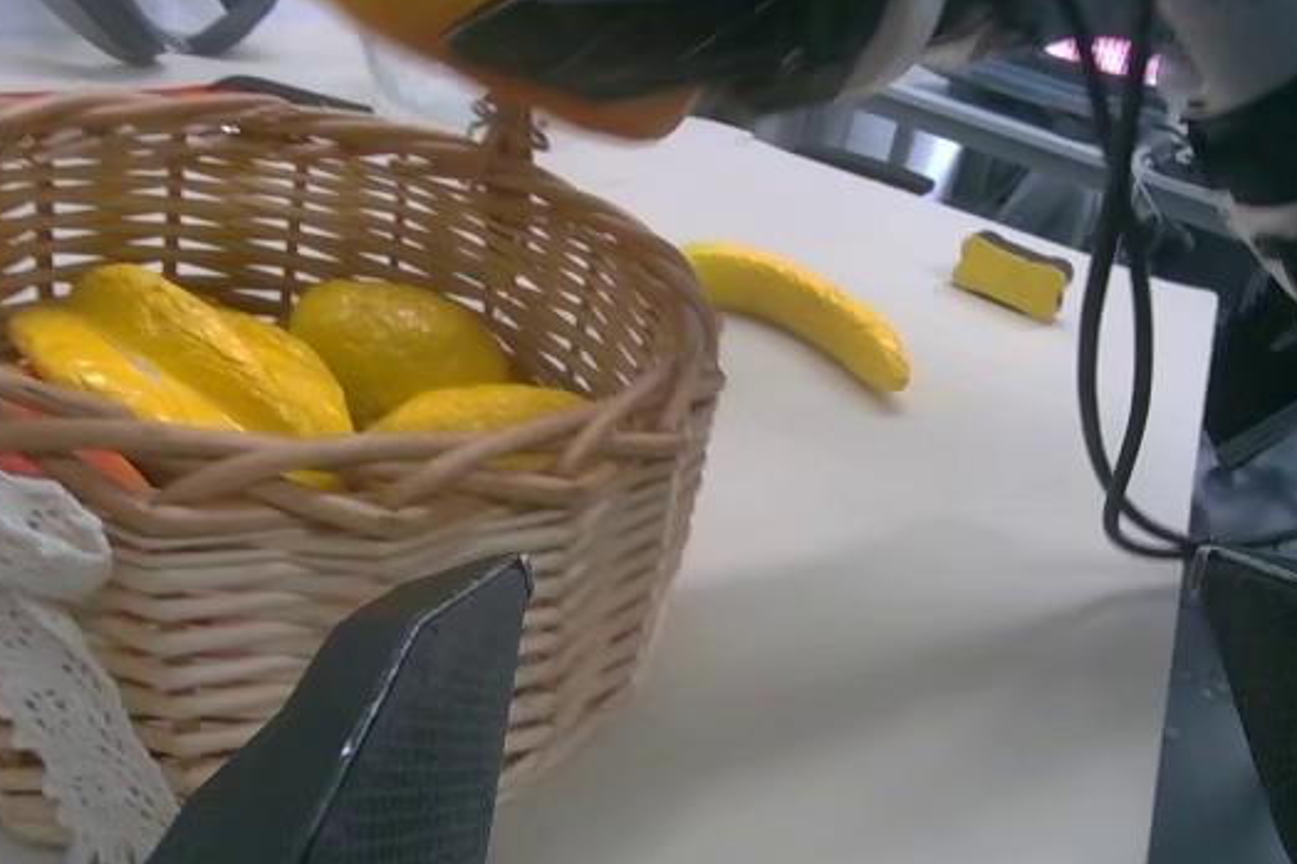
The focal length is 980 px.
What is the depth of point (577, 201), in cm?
29.2
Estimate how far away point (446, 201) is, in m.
0.306
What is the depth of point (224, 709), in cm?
16.7
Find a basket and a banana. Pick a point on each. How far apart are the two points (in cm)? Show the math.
Basket: at (251, 199), depth ~ 29.0 cm
Banana: at (746, 280), depth ~ 49.5 cm
Difference in the image plane ~ 14.9 cm
Depth difference = 49.5 - 29.0 = 20.5 cm
Total distance = sqrt(difference in the image plane**2 + depth difference**2) = sqrt(14.9**2 + 20.5**2) = 25.3 cm
